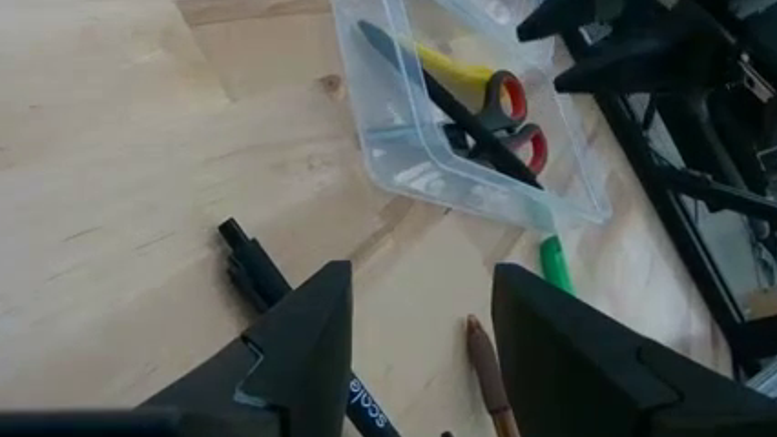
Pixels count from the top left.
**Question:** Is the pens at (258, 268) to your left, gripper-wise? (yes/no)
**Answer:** yes

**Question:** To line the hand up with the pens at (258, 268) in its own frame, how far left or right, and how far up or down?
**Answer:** Move 46mm to the left and 35mm down.

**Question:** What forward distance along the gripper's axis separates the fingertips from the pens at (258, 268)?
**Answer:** Roughly 73mm ahead of the tips.

